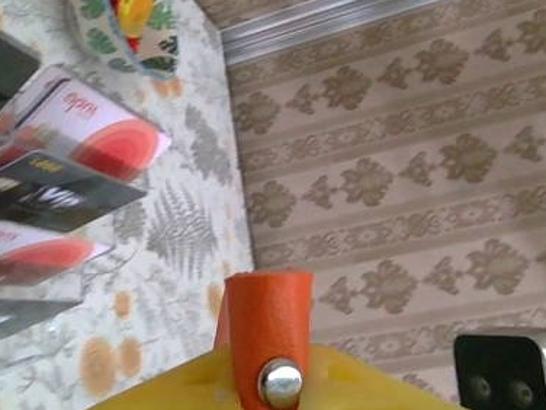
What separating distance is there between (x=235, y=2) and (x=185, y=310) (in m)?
0.46

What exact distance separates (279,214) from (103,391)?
44.3 cm

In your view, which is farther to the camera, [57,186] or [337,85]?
[337,85]

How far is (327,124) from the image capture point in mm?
801

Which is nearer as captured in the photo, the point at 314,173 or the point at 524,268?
the point at 524,268

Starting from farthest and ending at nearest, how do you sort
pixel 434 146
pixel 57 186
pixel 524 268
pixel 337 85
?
1. pixel 337 85
2. pixel 434 146
3. pixel 524 268
4. pixel 57 186

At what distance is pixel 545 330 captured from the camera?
0.682ft

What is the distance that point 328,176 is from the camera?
785mm

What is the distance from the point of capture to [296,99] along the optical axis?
0.82 m

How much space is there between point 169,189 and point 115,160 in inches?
10.72

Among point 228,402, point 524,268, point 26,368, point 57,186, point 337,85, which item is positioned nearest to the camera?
point 228,402

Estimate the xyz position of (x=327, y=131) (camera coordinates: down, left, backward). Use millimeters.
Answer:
(-105, -77, -799)

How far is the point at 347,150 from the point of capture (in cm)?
78.4

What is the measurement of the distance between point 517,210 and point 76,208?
578mm

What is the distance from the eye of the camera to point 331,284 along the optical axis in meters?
0.76

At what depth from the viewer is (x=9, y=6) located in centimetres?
37.2

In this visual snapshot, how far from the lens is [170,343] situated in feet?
1.60

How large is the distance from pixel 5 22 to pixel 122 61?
0.287ft

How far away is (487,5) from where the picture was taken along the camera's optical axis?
29.89 inches

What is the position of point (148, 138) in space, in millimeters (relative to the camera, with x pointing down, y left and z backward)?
(-33, 63, -282)

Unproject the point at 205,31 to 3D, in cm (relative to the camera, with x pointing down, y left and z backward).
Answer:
(-23.5, 9.2, -75.2)

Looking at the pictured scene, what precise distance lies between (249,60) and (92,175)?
2.103 feet

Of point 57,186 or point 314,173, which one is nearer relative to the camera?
point 57,186
